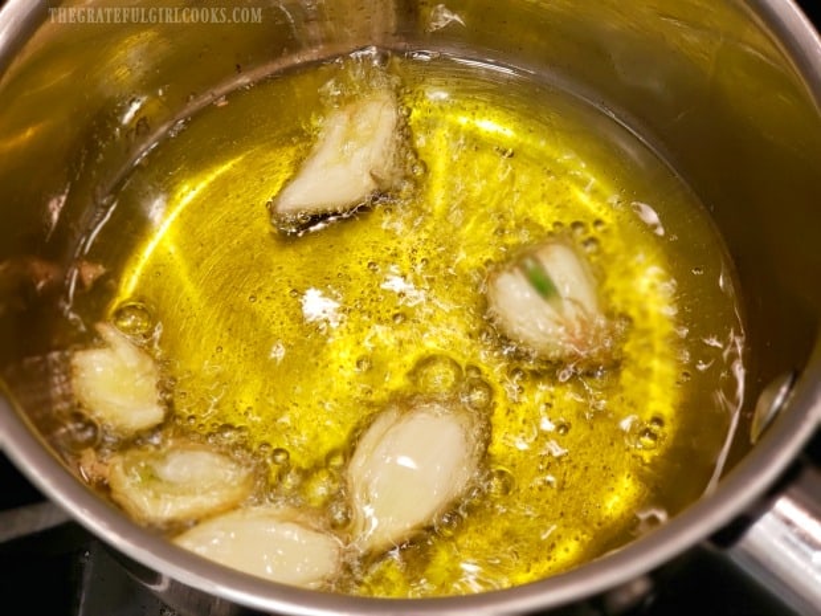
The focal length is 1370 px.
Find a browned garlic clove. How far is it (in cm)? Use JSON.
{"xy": [268, 545], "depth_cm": 24.7}
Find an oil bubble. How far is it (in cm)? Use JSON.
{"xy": [436, 374], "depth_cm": 27.5}
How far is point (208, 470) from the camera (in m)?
0.260
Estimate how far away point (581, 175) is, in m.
0.302
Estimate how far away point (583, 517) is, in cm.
26.4
